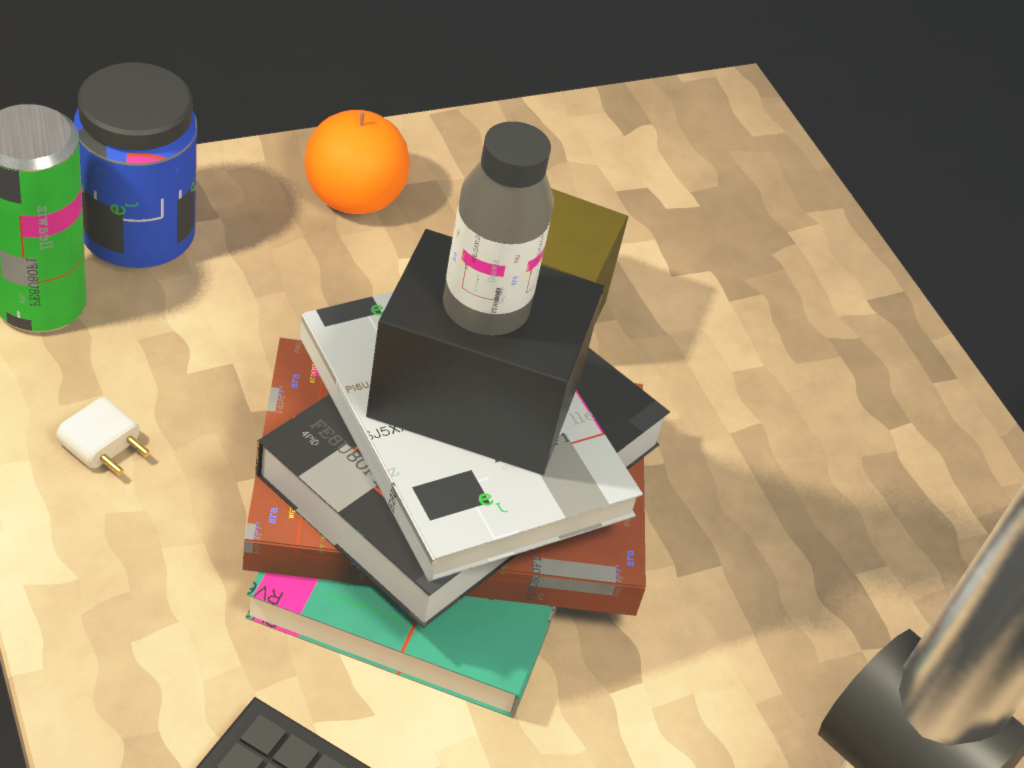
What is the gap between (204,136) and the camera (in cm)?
228.7

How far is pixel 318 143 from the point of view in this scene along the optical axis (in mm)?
1092

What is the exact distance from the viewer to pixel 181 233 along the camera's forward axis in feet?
3.48

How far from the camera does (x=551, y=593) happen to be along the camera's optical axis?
2.991ft

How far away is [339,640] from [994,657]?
0.37 meters

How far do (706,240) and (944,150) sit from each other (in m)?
1.44

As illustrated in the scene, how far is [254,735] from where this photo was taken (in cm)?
85.0

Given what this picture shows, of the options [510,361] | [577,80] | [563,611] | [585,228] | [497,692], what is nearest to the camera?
[510,361]

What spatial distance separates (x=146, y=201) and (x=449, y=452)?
0.882ft

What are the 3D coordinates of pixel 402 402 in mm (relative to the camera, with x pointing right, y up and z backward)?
(-55, -9, -873)

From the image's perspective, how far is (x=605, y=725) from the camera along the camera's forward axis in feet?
2.96

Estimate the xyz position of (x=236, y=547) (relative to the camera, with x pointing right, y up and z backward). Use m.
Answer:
(-0.149, -0.088, -0.943)

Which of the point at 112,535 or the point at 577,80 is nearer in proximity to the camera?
the point at 112,535

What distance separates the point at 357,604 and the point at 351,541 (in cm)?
4.1

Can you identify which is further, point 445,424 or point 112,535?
point 112,535

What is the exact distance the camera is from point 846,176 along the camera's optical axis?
7.960ft

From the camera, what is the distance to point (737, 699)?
0.93 metres
